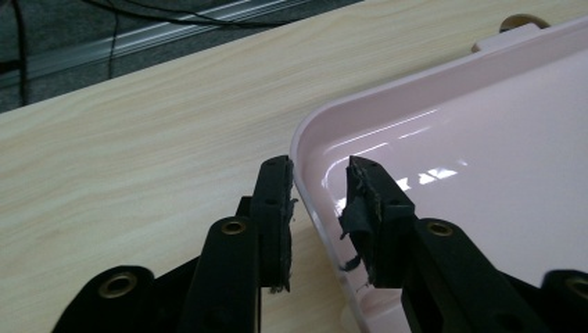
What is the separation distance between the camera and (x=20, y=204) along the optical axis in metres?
0.20

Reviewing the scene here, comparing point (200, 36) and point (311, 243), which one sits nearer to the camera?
point (311, 243)

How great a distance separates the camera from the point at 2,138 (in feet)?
0.71

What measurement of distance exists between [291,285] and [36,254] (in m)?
0.17

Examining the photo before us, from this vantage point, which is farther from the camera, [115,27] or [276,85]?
[115,27]

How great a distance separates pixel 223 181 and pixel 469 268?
0.570 feet

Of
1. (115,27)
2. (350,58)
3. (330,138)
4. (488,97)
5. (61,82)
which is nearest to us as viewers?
(330,138)

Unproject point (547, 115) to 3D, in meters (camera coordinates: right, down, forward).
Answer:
(0.178, -0.036, 0.210)

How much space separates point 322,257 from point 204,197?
8.9 centimetres

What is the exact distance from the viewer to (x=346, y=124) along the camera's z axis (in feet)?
0.58

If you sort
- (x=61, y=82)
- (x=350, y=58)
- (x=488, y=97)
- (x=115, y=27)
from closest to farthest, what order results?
(x=488, y=97)
(x=350, y=58)
(x=61, y=82)
(x=115, y=27)

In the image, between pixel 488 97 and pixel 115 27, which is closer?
pixel 488 97

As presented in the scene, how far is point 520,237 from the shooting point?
18.7 centimetres

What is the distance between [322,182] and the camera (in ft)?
0.62

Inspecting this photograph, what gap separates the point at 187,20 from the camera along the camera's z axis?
3.292 feet

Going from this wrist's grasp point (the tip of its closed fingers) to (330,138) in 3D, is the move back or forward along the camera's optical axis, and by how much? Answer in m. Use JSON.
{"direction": "forward", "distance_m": 0.072}

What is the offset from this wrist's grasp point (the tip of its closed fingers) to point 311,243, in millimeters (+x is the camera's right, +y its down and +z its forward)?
(2, 44, 87)

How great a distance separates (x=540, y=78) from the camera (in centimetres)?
21.5

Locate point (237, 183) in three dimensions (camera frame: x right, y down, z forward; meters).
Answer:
(-0.039, 0.012, 0.210)

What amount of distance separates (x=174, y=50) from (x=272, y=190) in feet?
3.39

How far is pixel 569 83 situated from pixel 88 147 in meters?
0.35

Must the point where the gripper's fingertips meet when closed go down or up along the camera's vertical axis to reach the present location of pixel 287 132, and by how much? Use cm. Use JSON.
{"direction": "up", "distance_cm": 3.3}

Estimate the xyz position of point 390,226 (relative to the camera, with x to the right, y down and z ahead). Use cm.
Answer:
(2.5, 1.5, 7.7)

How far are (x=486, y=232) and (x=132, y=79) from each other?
0.27 m

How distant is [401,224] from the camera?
3.02 inches

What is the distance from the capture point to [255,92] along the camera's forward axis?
9.13 inches

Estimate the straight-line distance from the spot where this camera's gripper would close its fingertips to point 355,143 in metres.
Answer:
0.09
